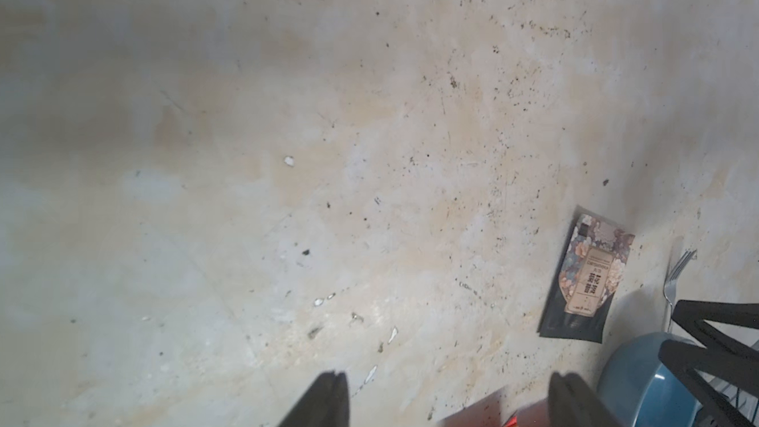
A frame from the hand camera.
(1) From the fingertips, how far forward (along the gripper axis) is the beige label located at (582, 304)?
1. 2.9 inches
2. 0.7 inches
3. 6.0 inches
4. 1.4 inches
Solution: 3
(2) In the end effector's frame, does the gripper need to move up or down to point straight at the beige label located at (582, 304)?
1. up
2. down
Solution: 2
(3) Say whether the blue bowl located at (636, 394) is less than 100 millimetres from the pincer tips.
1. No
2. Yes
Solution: 1
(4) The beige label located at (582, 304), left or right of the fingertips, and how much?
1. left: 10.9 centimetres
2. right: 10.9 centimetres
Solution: 2
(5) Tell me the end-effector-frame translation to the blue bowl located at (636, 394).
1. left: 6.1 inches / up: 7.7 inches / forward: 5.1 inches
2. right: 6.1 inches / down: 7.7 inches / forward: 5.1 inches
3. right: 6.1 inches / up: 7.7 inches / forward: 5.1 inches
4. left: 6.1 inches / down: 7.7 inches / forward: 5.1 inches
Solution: 2
